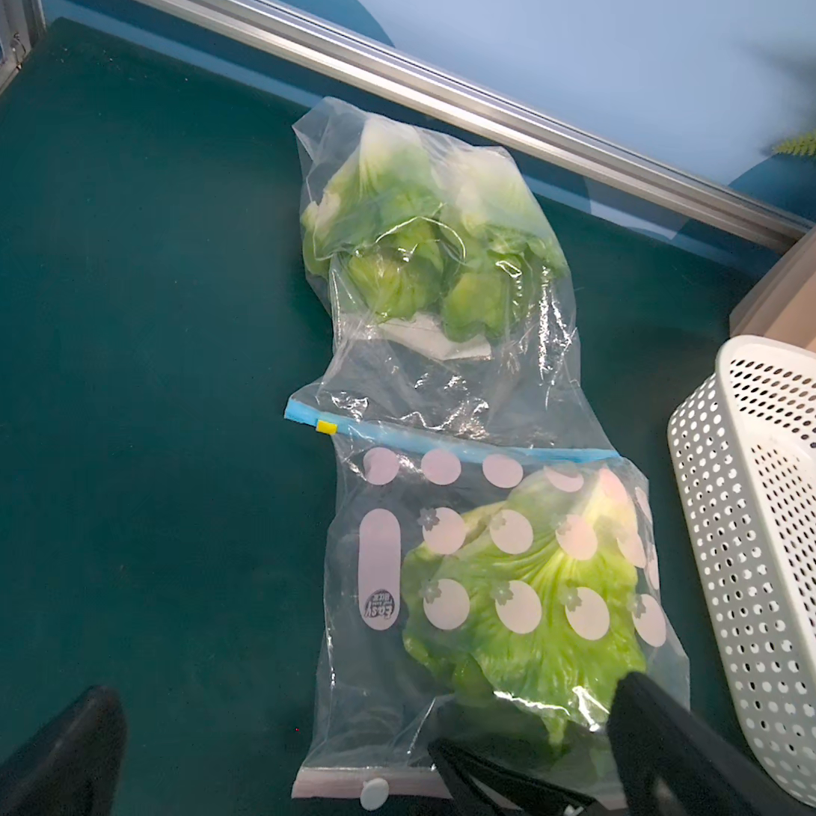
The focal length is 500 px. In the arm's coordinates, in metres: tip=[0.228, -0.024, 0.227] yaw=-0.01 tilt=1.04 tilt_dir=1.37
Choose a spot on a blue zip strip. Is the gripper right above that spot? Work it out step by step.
Blue zip strip: pixel (383, 434)
Spot straight below the gripper: (235, 718)
Offset right in the picture ≈ 0.072 m
Offset up in the picture ≈ 0.153 m
Picture right, in the arm's axes = (cos(yaw), sin(yaw)) = (cos(-0.01), sin(-0.01)) = (1.000, -0.010)
Picture up, in the arm's axes = (-sin(yaw), cos(yaw)) = (0.010, 1.000)
Move = offset right × picture right + offset up × picture up = 0.072 × (1.000, -0.010) + 0.153 × (0.010, 1.000) = (0.074, 0.152) m
Goal = tip + move = (0.228, -0.024) + (0.074, 0.152) = (0.302, 0.128) m
Distance to move = √(0.074² + 0.152²) = 0.169 m
Lined up (within 0.02 m)? 0.169 ≥ 0.02, so no
